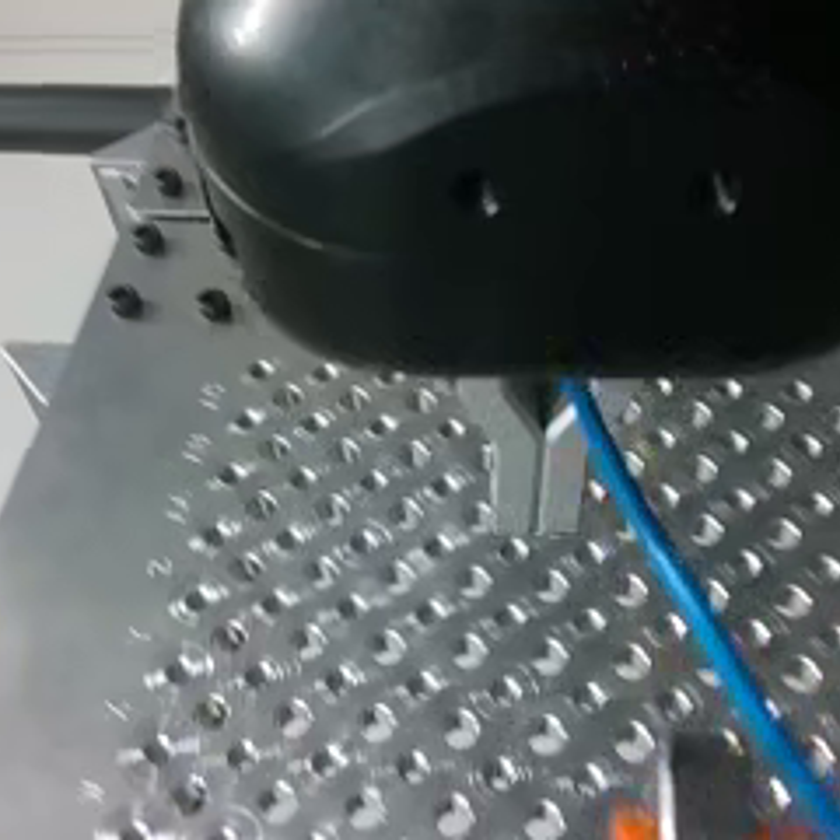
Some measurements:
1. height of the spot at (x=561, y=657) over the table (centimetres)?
0.0
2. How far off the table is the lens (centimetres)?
23.5
